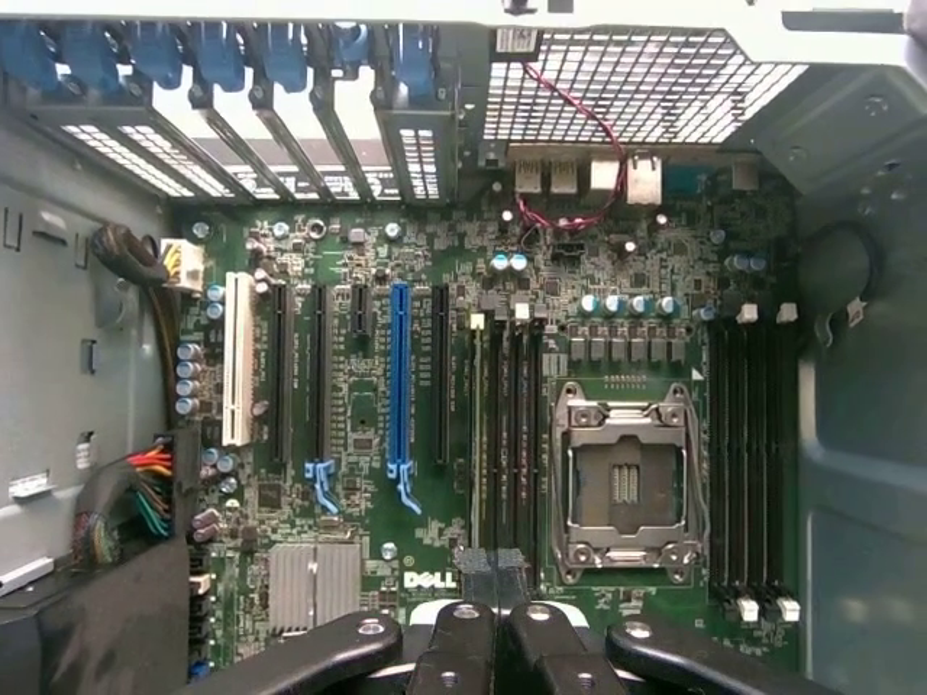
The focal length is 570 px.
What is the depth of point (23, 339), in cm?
19.9
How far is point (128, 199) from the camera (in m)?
0.26
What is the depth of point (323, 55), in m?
0.18
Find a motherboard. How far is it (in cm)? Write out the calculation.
Location: (420, 387)
Edge pixels: (202, 427), (788, 420)
Apparent span = √((788 − 202)² + (427 − 420)²) = 586 px
Physical span ≈ 30.3 cm
Distance = focal length × physical span ÷ apparent span = 570 × 30.3 ÷ 586 = 29.5 cm
